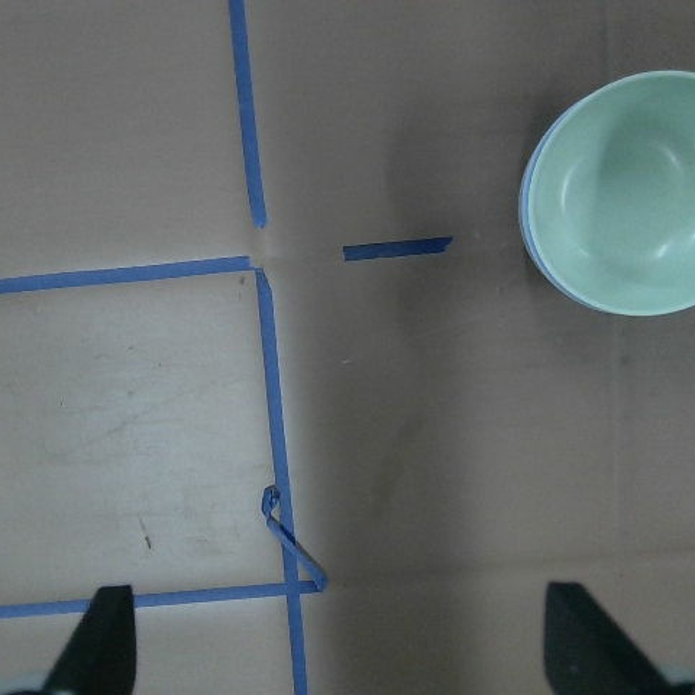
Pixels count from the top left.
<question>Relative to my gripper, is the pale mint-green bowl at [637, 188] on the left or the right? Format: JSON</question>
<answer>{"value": "right"}</answer>
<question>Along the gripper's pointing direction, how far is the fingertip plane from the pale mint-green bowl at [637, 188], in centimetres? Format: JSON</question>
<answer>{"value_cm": 29}</answer>
